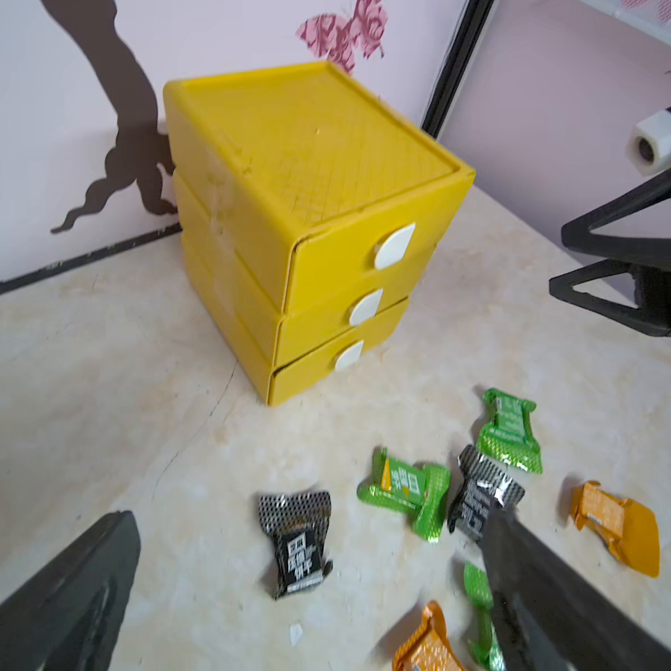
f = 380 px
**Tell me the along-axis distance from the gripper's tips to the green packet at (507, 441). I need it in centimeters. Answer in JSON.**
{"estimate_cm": 24.9}

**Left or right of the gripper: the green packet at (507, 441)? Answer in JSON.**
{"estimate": "right"}

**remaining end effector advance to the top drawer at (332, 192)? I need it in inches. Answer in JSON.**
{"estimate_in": 8.4}

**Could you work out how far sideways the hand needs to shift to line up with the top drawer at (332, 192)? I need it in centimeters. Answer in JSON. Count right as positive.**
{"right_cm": 2.2}

